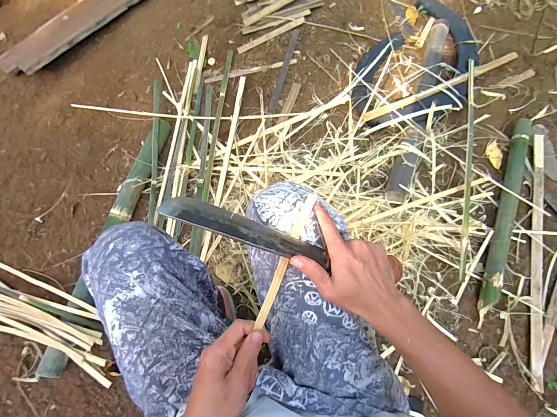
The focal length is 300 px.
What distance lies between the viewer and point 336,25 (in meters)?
1.086

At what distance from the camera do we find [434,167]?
0.903 metres

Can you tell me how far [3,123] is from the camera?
1.091m

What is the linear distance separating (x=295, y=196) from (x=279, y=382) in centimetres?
27.6

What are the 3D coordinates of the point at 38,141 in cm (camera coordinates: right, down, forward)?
(-83.3, -23.2, 104.6)

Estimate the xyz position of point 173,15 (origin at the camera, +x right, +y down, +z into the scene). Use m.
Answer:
(-0.409, -0.754, 1.174)

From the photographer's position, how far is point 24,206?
95.9 centimetres

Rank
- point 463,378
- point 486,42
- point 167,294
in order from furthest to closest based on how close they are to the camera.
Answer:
point 486,42 > point 167,294 > point 463,378

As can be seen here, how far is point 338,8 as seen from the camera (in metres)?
1.120

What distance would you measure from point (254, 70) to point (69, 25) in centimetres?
78.7

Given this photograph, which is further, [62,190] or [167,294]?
[62,190]

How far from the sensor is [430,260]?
0.810m

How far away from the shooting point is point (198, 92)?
3.423ft

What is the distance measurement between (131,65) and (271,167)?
696mm

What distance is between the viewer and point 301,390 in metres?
0.432

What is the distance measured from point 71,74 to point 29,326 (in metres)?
0.923

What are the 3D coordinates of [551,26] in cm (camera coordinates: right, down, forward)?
(101.0, -67.3, 111.3)

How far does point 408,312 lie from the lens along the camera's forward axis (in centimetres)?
35.8

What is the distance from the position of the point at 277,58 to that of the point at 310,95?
0.183 meters

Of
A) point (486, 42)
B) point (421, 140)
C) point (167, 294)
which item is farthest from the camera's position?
point (486, 42)

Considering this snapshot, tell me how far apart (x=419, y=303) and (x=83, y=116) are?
1237mm

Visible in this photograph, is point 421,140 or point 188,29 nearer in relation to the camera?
point 421,140

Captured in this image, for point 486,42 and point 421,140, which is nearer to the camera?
point 421,140
